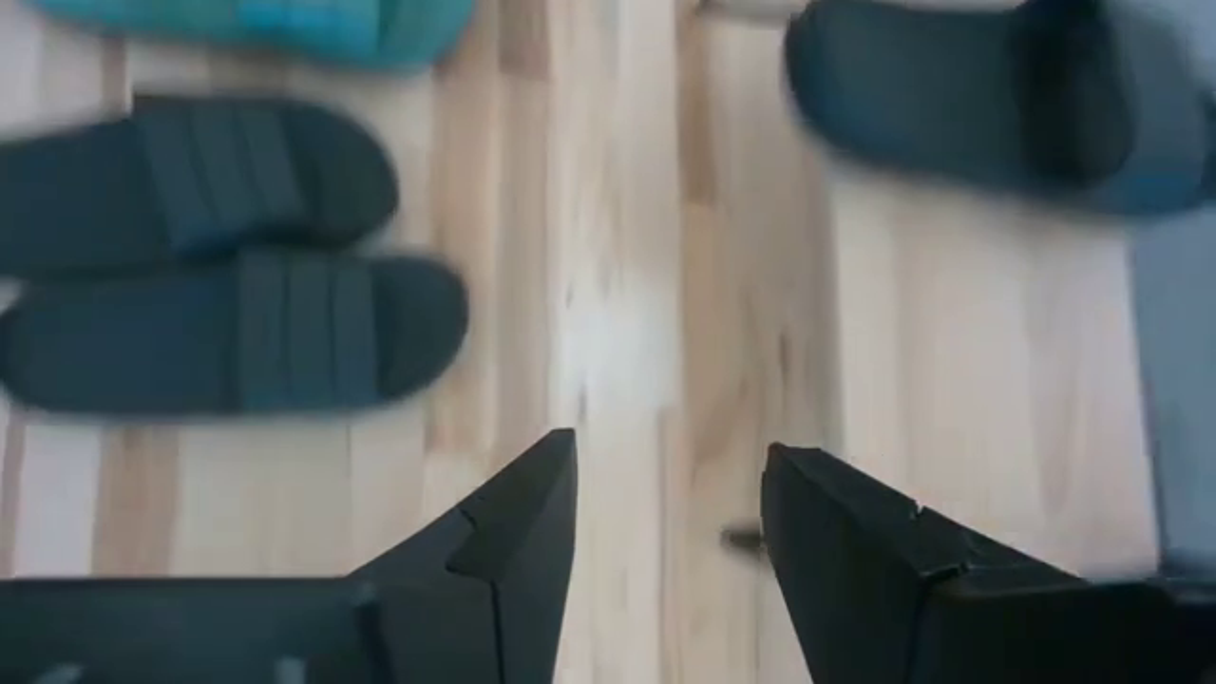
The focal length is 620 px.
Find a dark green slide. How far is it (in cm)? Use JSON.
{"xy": [276, 331], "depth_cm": 32.1}
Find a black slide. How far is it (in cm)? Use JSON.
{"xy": [1036, 101], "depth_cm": 31.2}
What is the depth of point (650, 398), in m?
0.434
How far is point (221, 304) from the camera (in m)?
0.342
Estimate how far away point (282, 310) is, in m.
0.323
